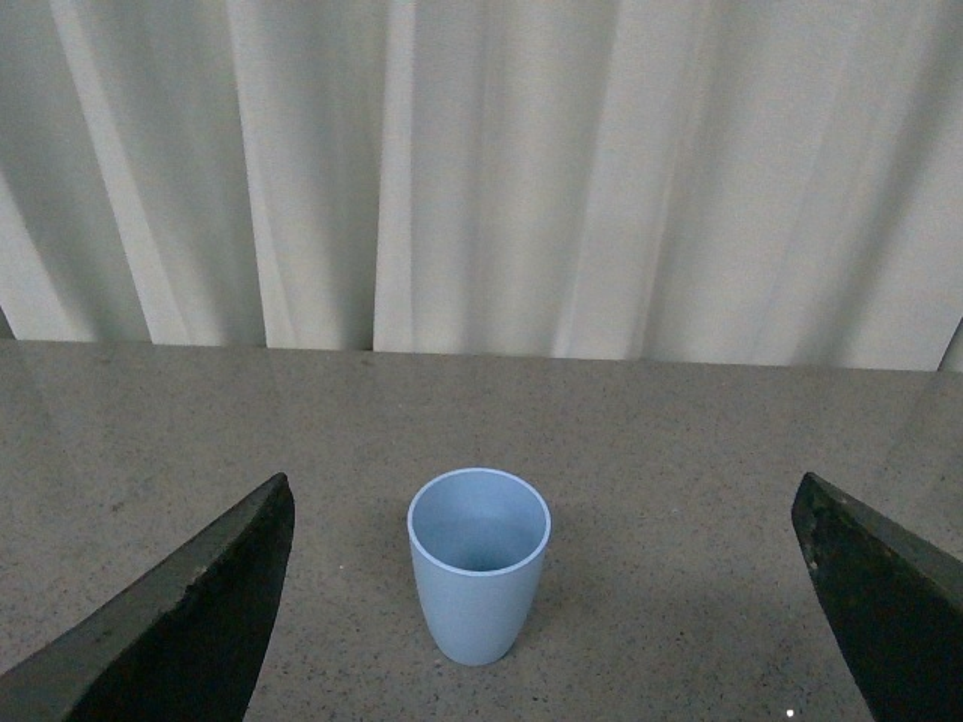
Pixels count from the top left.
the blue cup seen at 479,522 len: 11.3 centimeters
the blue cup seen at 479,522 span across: 6.5 centimeters
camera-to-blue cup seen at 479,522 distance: 37.4 centimeters
